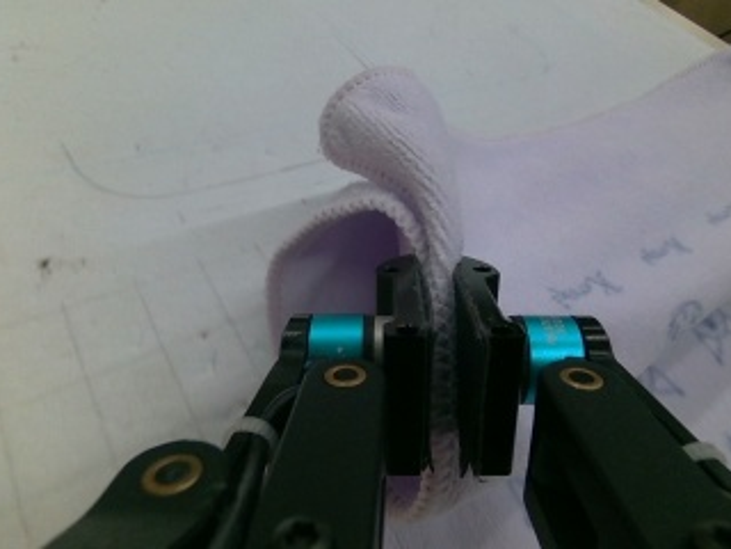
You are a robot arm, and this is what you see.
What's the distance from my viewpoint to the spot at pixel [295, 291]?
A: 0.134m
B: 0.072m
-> A
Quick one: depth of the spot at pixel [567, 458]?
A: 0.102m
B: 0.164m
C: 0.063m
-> C
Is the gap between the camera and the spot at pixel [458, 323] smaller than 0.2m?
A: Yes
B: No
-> A
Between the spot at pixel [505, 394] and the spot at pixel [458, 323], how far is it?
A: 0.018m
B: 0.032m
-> A
